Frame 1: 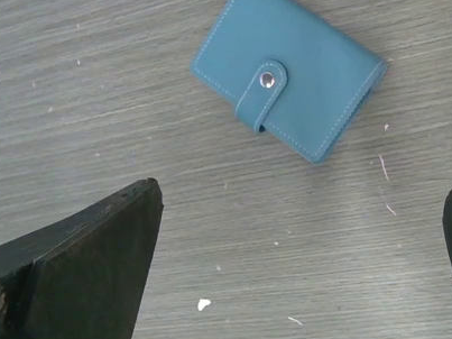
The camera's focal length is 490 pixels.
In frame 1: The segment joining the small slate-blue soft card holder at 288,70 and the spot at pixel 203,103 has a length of 2.9 inches.
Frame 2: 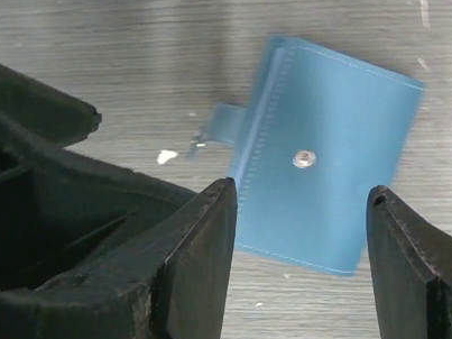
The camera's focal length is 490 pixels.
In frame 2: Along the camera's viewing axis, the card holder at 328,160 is 8.8 inches out.
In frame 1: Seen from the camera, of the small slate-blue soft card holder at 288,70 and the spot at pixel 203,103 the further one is the spot at pixel 203,103.
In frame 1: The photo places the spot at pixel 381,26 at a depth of 11.2 inches.
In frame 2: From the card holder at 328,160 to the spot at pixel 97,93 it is 5.1 inches.
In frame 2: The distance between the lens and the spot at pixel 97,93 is 10.6 inches.
